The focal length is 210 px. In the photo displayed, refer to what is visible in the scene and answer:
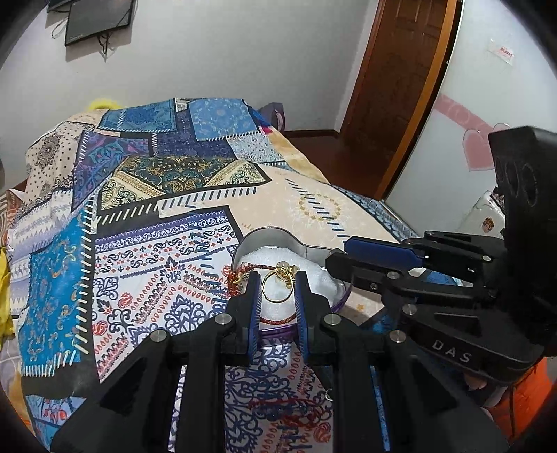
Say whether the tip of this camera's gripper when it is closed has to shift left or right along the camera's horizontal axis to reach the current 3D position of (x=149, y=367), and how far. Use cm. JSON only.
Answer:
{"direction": "left", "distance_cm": 4.1}

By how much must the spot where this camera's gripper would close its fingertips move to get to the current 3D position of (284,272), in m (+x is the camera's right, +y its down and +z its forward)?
(0.005, 0.006, 0.046)

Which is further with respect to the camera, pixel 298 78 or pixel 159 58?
pixel 298 78

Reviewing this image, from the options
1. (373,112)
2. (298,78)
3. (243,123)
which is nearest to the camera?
(243,123)

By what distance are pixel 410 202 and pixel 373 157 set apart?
886 mm

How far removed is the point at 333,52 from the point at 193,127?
5.280 feet

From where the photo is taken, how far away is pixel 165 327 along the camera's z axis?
14.5 centimetres

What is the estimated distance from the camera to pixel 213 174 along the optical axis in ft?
0.928

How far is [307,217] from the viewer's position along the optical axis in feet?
0.826

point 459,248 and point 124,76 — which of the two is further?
point 124,76

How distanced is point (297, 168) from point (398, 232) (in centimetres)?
34.9

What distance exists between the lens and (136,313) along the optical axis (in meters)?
0.147

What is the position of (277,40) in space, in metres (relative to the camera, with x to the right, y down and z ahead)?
(-0.011, -1.288, 1.086)

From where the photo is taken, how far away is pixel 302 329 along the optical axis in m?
0.076

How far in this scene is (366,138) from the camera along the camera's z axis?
5.870ft

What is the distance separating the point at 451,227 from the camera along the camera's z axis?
2.842 feet

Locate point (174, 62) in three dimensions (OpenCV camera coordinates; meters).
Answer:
(-0.612, -0.947, 0.876)

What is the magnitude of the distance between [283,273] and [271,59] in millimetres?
1582

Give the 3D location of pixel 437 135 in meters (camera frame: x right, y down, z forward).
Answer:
(0.807, -0.453, 0.802)

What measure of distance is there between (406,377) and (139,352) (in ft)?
0.288

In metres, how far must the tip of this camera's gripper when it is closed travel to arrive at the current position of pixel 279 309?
0.034

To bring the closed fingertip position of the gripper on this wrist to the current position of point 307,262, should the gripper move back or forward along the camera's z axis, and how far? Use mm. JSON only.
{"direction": "forward", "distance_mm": 59}

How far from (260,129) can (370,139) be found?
5.043 feet

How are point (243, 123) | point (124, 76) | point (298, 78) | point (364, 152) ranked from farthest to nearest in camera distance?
point (364, 152) > point (298, 78) > point (124, 76) > point (243, 123)

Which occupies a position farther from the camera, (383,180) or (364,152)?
(364,152)

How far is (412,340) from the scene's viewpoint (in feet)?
0.194

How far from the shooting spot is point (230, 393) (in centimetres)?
11.6
